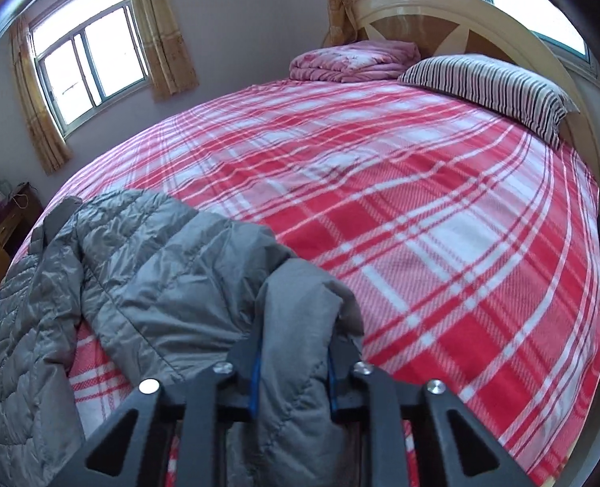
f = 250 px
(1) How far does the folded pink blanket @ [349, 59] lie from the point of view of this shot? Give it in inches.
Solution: 29.6 inches.
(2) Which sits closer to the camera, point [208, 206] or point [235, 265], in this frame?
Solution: Point [235, 265].
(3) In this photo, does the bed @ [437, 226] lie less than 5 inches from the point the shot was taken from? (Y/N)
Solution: N.
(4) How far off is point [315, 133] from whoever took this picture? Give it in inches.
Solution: 14.5 inches.
